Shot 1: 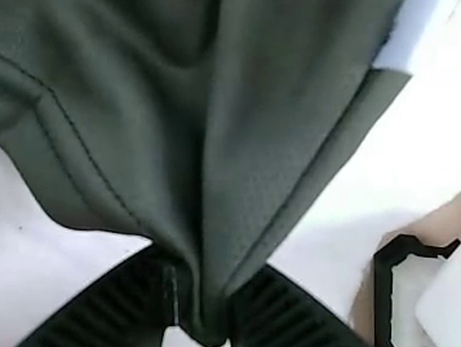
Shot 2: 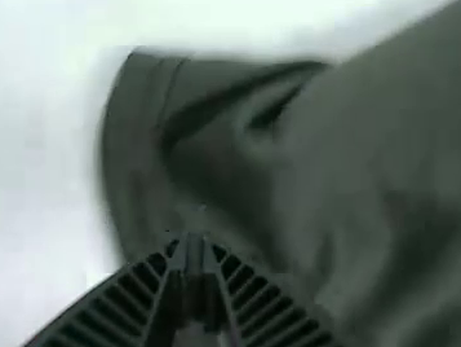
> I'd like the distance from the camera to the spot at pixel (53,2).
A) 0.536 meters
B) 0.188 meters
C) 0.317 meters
B
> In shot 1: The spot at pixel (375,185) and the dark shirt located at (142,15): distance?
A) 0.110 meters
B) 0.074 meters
A
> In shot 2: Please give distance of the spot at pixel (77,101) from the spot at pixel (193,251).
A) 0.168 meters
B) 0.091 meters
B
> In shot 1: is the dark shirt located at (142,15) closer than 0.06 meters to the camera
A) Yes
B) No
B
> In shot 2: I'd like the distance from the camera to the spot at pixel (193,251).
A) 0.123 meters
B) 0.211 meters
A
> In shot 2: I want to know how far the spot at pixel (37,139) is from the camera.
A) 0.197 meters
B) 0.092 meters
A
